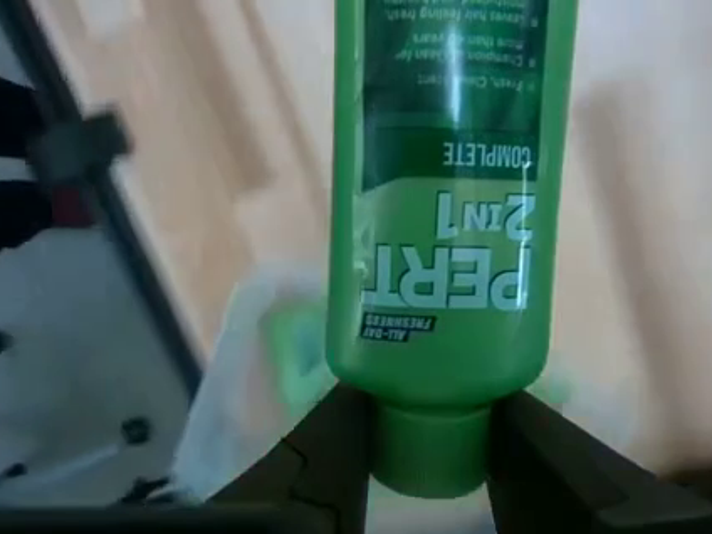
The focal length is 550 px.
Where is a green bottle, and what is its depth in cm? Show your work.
Position in the image: (444, 185)
Edges: (332, 244), (555, 250)
Apparent size = √((555 - 332)² + (250 - 244)²) = 223 px
Actual size ≈ 3.5 cm
Depth = focal length · actual size / apparent size = 550 · 3.5 / 223 = 8.6 cm
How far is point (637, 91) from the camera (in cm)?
26.0
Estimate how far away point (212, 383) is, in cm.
32.1
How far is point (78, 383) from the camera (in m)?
1.098
